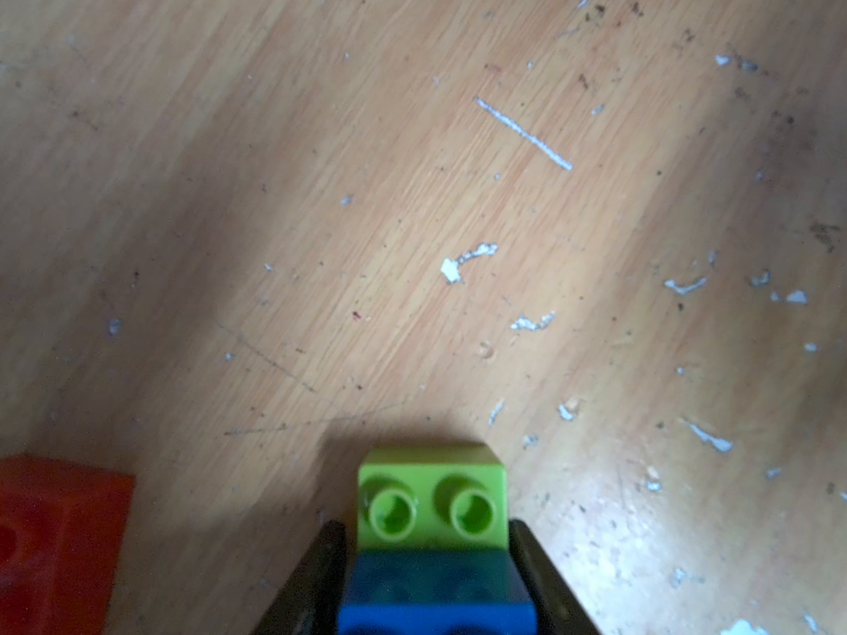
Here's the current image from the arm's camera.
> Between the lime green brick at [432, 503] and the translucent red brick at [5, 561], which sits closer to the tool tip?
A: the lime green brick
B: the translucent red brick
A: the lime green brick
